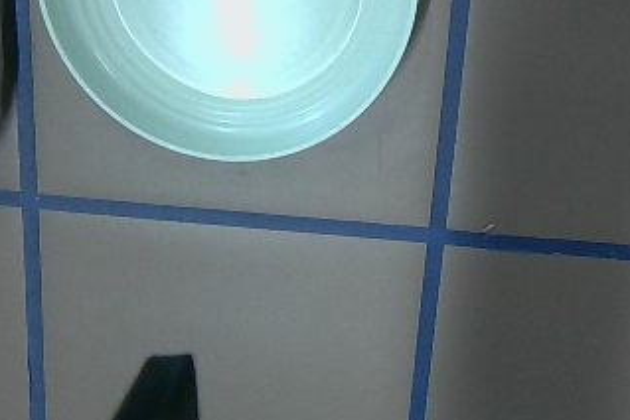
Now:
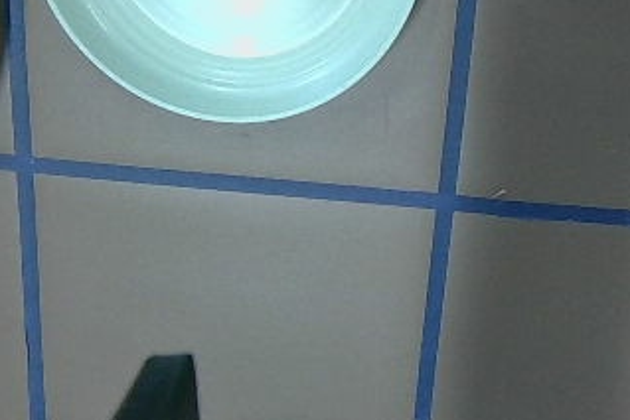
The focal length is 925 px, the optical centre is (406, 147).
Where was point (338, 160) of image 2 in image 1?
[333, 197]
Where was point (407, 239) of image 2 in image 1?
[400, 272]
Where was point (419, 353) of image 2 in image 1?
[411, 383]
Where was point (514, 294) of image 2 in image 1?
[503, 325]
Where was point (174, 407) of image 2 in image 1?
on the gripper
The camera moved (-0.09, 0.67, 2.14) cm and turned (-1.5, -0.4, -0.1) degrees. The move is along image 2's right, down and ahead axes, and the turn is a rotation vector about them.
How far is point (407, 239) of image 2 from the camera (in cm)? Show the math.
Match in image 1: (400, 272)
Lens distortion: small
Corrected for the turn = (400, 272) rotated by (1.5, 0.4, 0.1) degrees = (406, 247)
Parallax in y = 247 − 239 = 8 px, too small to triangulate
Depth ≈ 51.7 cm
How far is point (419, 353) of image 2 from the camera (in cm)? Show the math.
Match in image 1: (411, 383)
Lens distortion: small
Corrected for the turn = (411, 383) rotated by (1.5, 0.4, 0.1) degrees = (417, 357)
Parallax in y = 357 − 353 = 4 px, too small to triangulate
Depth ≈ 54.1 cm
